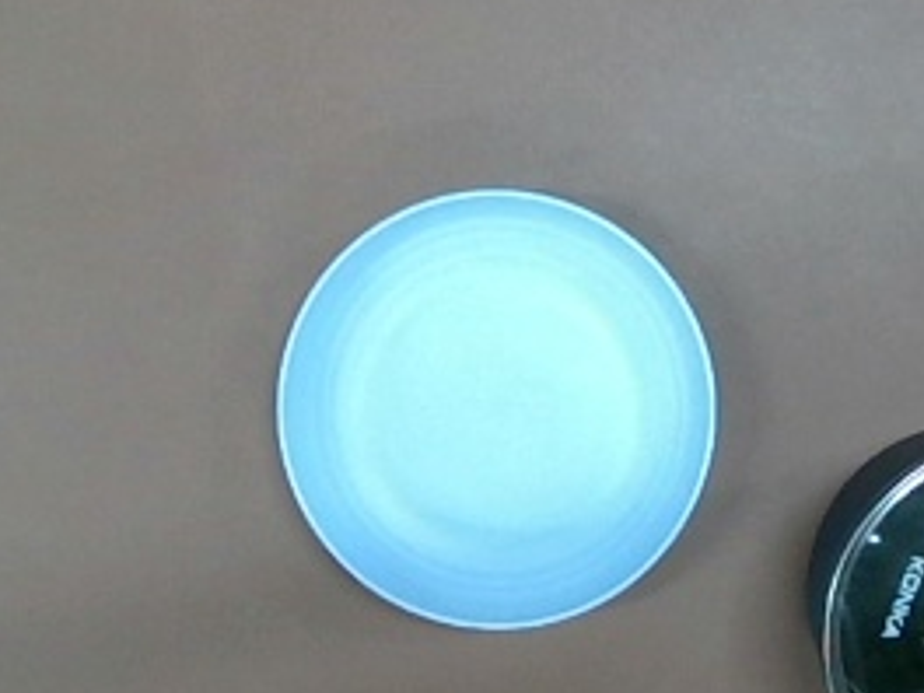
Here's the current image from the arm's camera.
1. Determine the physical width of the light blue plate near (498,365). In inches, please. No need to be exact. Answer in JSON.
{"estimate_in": 8}
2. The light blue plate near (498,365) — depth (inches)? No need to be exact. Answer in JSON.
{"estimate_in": 25}
